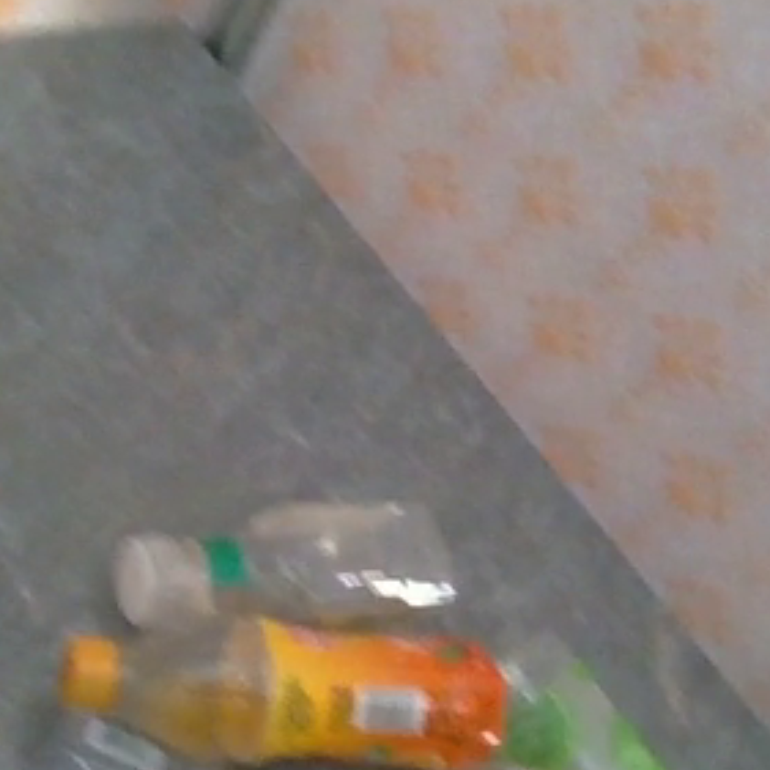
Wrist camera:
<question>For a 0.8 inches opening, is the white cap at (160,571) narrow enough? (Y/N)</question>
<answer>N</answer>
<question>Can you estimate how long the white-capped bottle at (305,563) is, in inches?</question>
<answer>6.6</answer>
